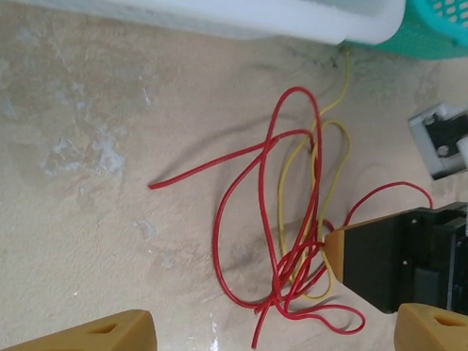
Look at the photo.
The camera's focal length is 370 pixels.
What is the Euclidean distance from the gripper fingertips to the white basket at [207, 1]? In inches, please.

4.2

